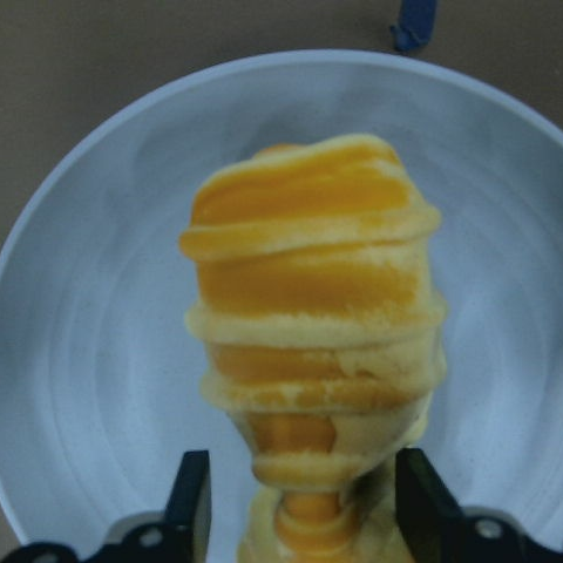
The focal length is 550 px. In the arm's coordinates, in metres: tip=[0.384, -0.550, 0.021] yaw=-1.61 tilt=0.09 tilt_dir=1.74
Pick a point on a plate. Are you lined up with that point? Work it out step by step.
Plate: pixel (90, 407)
Where the gripper would land: (301, 477)
Gap right in the picture ≈ -0.069 m
Gap up in the picture ≈ 0.015 m
Picture right, in the arm's axes = (cos(yaw), sin(yaw)) = (cos(-1.61), sin(-1.61)) = (-0.039, -0.999)
Picture up, in the arm's axes = (-sin(yaw), cos(yaw)) = (0.999, -0.039)
Move = gap right · picture right + gap up · picture up = -0.069 · (-0.039, -0.999) + 0.015 · (0.999, -0.039) = (0.018, 0.068) m
Goal = tip + move = (0.384, -0.550) + (0.018, 0.068) = (0.402, -0.482) m
Length of the move = √(0.018² + 0.068²) = 0.070 m
Lined up (within 0.02 m)? 0.070 ≥ 0.02, so no
